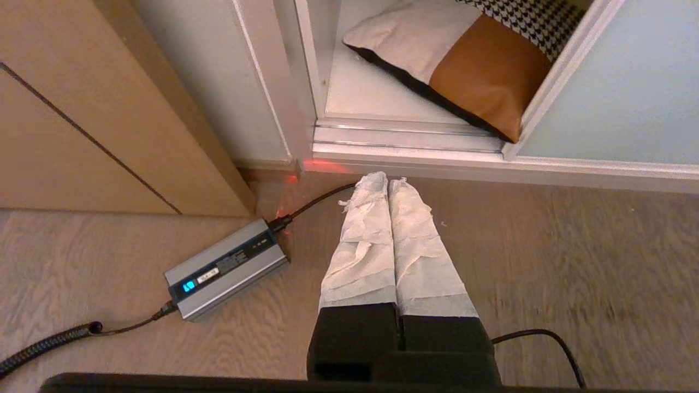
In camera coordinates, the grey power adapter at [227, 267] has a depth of 664 mm.
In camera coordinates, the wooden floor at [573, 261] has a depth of 703 mm.
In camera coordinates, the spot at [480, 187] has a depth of 778 mm.
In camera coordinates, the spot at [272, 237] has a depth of 686 mm.
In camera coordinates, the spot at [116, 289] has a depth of 708 mm.
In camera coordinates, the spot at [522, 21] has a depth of 696 mm.
